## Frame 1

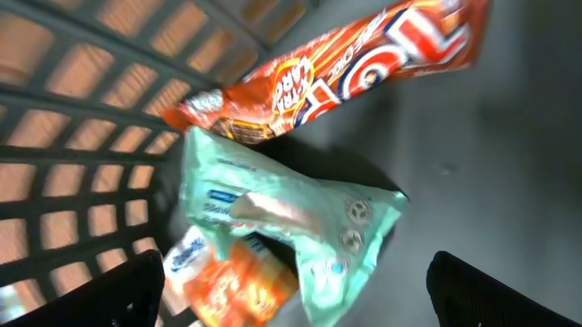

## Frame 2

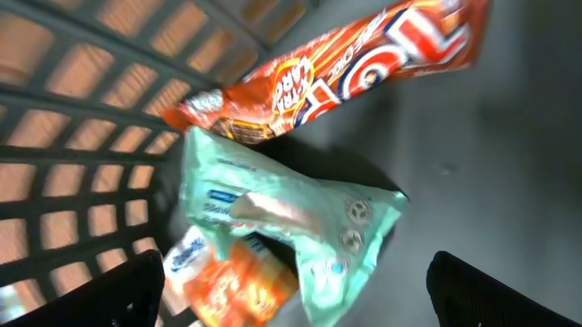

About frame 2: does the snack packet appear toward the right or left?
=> Right
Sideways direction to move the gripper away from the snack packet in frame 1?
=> Left
